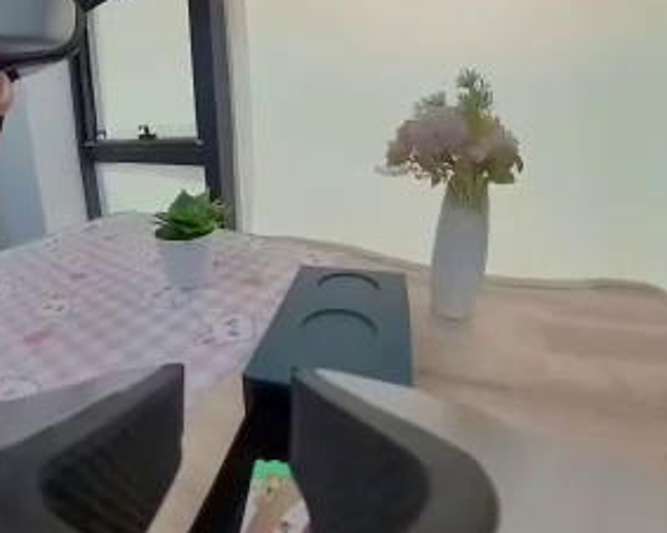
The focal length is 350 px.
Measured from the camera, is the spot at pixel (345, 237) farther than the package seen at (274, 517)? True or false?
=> true
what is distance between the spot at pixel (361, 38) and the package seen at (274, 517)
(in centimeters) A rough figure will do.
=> roughly 110cm
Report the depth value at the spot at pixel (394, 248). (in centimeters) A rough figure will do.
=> roughly 118cm
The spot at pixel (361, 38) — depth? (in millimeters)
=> roughly 933mm
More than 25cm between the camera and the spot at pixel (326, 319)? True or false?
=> true
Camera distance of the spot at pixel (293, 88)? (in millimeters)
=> roughly 1071mm
